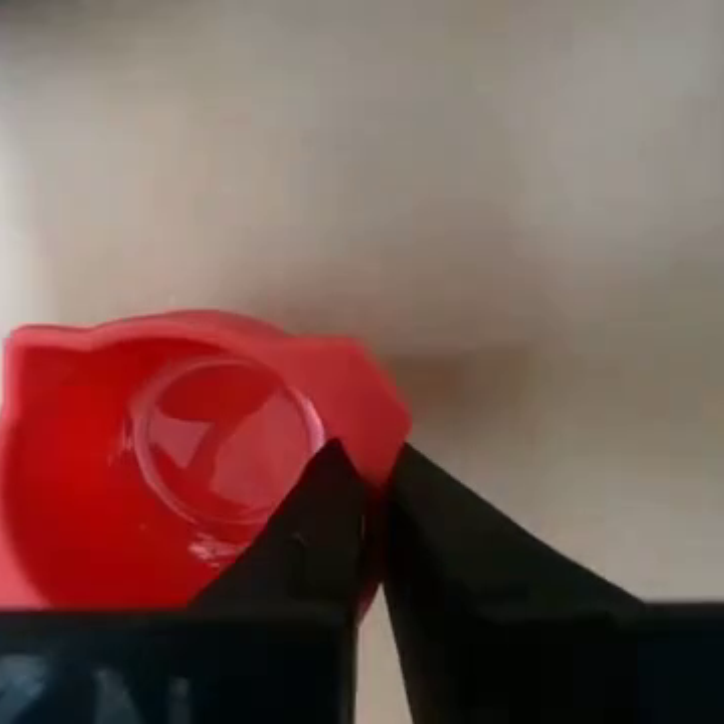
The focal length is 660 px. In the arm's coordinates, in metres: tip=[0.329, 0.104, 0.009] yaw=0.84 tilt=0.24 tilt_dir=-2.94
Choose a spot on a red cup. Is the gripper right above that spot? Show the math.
Red cup: at (169, 415)
Where the gripper would land: (387, 440)
Offset right in the picture ~ -0.039 m
Offset up in the picture ~ 0.007 m
Picture right, in the arm's axes = (cos(yaw), sin(yaw)) = (cos(0.84), sin(0.84)) = (0.667, 0.745)
Picture up, in the arm's axes = (-sin(yaw), cos(yaw)) = (-0.745, 0.667)
Move = offset right * picture right + offset up * picture up = -0.039 * (0.667, 0.745) + 0.007 * (-0.745, 0.667) = (-0.031, -0.024) m
Target = tip + move = (0.329, 0.104) + (-0.031, -0.024) = (0.298, 0.080) m
Distance to move = sqrt((-0.031)**2 + (-0.024)**2) = 0.039 m
Lined up (within 0.02 m)? 0.039 >= 0.02, so no
